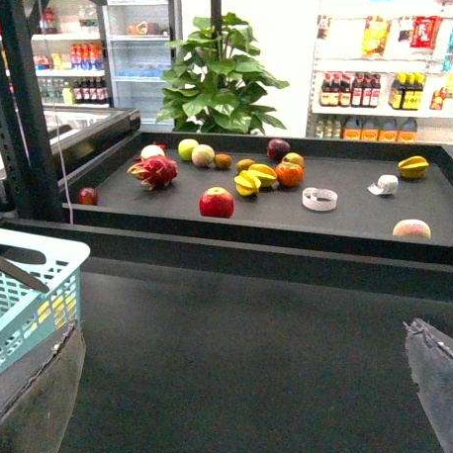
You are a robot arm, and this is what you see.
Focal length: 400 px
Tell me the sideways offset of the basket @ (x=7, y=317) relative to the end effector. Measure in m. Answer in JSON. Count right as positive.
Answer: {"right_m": -0.245}
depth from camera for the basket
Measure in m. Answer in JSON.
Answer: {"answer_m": 0.470}
